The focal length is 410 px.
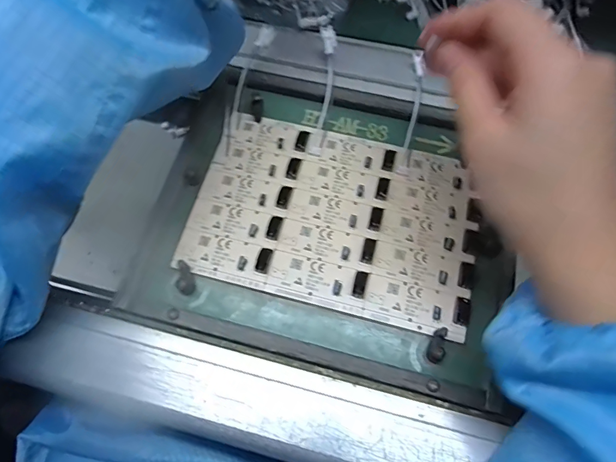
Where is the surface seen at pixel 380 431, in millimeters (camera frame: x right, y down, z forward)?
(40, 112, 230)

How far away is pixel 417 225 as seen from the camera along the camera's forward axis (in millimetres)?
284

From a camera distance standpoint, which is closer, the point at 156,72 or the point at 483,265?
the point at 156,72

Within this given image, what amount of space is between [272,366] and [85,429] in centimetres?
26.4

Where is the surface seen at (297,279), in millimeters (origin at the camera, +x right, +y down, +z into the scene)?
(-7, 32, 271)

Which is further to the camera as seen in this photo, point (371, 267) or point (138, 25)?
point (371, 267)

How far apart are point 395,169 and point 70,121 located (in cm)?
20.4

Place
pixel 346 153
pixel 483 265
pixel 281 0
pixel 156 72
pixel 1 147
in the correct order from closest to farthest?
pixel 1 147, pixel 156 72, pixel 483 265, pixel 346 153, pixel 281 0

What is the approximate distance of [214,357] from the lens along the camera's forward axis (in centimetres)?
24.7

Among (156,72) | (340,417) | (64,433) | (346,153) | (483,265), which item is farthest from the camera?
(64,433)

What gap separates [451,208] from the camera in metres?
0.285

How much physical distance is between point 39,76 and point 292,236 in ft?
0.539

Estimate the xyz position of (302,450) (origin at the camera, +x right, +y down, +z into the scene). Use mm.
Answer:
(-3, 120, 226)

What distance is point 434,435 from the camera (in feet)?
0.754

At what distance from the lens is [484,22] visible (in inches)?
7.45

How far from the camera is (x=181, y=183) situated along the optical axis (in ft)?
0.952

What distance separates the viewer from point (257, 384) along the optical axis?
0.784 feet

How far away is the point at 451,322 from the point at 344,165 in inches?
5.10

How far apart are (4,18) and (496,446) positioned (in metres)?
0.307

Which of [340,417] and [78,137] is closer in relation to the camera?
[78,137]

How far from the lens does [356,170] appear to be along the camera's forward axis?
0.300m

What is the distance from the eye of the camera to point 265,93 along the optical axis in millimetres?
322

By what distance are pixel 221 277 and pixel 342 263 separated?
0.263 feet
